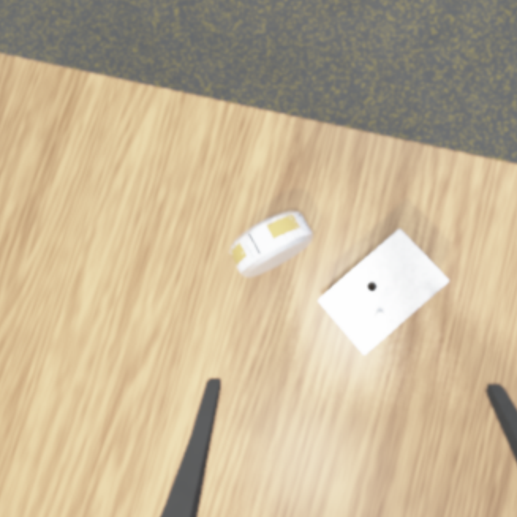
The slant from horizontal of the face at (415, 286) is 0°.
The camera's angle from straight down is 14°.
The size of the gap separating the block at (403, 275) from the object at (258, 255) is 2.1 in.
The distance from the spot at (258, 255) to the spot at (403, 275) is 5.4 in.
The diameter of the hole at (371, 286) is 0.4 in.
